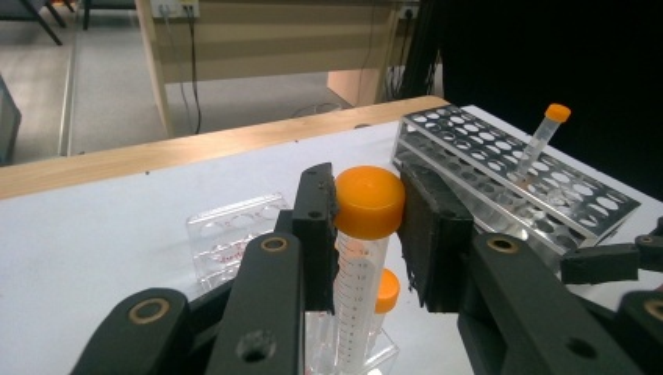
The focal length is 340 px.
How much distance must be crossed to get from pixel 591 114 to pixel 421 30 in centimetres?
74.8

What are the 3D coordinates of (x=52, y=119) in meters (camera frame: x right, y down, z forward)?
(-1.433, -0.351, 1.729)

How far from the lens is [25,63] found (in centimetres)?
224.9

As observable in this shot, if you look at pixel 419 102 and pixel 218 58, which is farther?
pixel 218 58

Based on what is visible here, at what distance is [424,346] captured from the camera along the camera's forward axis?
26.9 centimetres

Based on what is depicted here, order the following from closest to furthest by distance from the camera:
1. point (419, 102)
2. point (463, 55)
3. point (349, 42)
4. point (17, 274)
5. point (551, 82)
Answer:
1. point (17, 274)
2. point (419, 102)
3. point (551, 82)
4. point (463, 55)
5. point (349, 42)

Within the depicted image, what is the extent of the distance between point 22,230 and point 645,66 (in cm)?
127.1

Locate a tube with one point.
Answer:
(360, 258)

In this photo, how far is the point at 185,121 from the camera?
1.761 m

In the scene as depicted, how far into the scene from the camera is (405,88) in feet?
5.242

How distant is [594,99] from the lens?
0.986 metres

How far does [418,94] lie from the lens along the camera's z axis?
159.4 cm

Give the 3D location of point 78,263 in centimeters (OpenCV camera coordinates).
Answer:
(-21.9, 6.6, 29.2)

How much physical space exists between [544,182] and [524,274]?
331mm

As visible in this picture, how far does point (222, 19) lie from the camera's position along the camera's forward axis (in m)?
1.380

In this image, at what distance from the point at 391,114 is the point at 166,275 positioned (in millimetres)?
487

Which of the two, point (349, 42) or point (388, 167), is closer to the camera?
point (388, 167)

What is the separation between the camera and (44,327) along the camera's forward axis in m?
0.247
